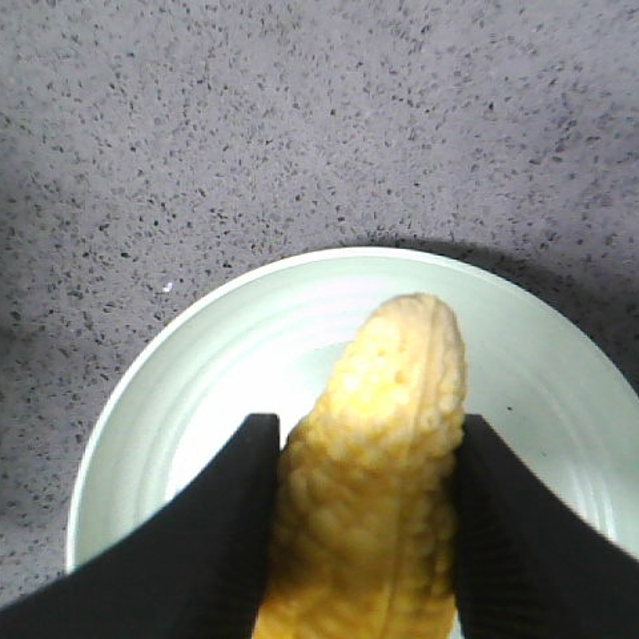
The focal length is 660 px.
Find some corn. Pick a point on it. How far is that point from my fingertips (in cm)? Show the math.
Where the fingertips would meet: pixel (365, 463), depth ≈ 12.0 cm
Corn: pixel (362, 519), depth ≈ 9.3 cm
Ahead = object depth − fingertip depth = 9.3 − 12.0 = -2.7 cm
Right of the fingertips ≈ 0.0 cm
Down from the fingertips ≈ 0.1 cm
Distance = √(ahead² + right² + down²) = √((-2.7)² + 0.0² + 0.1²) = 2.7 cm
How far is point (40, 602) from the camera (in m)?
0.063
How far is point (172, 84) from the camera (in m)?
0.271
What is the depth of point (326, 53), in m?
0.265
